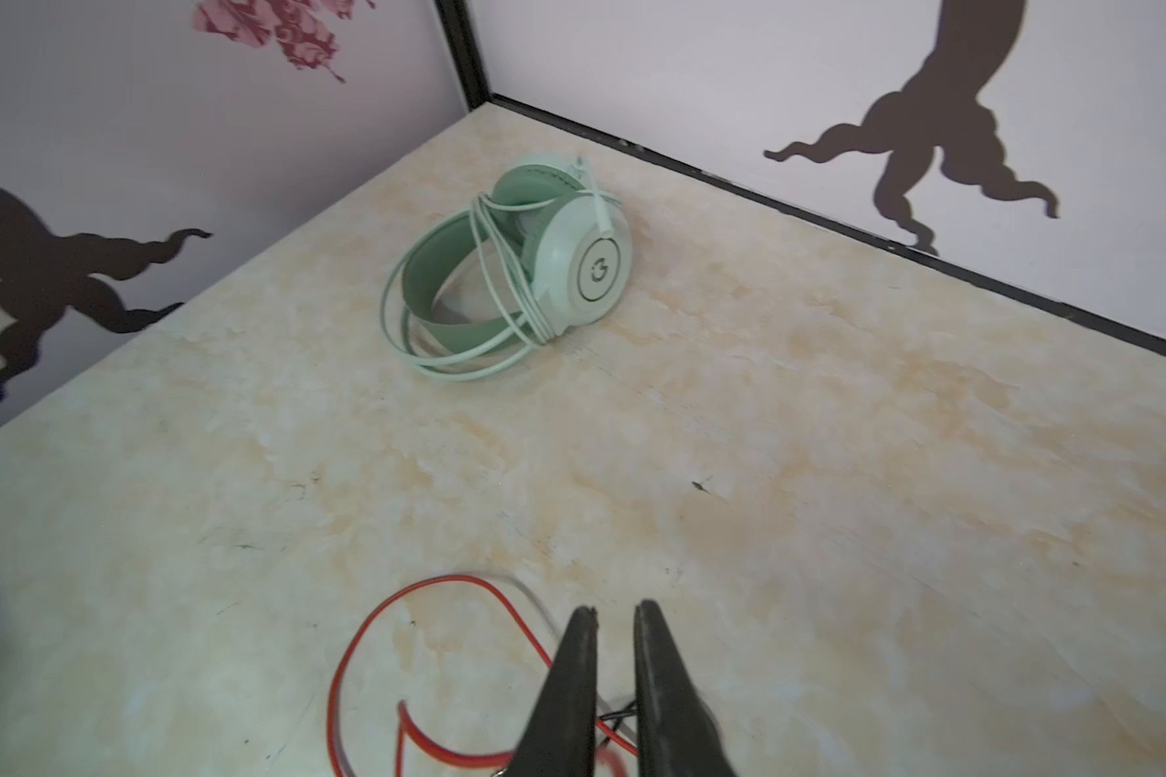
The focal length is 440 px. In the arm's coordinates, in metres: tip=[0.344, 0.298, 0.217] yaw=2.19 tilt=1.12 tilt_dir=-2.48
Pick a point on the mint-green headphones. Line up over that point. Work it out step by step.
Mint-green headphones: pixel (586, 273)
Spot straight below the gripper: (640, 693)
Error right in the image ≈ -0.027 m
Error up in the image ≈ 0.258 m
Image right, in the arm's axes = (cos(yaw), sin(yaw)) = (cos(2.19), sin(2.19)) = (-0.580, 0.814)
Image up, in the arm's axes = (-sin(yaw), cos(yaw)) = (-0.814, -0.580)
Move = error right × image right + error up × image up = -0.027 × (-0.580, 0.814) + 0.258 × (-0.814, -0.580) = (-0.194, -0.172) m
New position = tip + move = (0.344, 0.298) + (-0.194, -0.172) = (0.150, 0.126) m
Distance to move = √((-0.194)² + (-0.172)²) = 0.259 m
Lined up to begin with (within 0.02 m)? 0.259 ≥ 0.02, so no
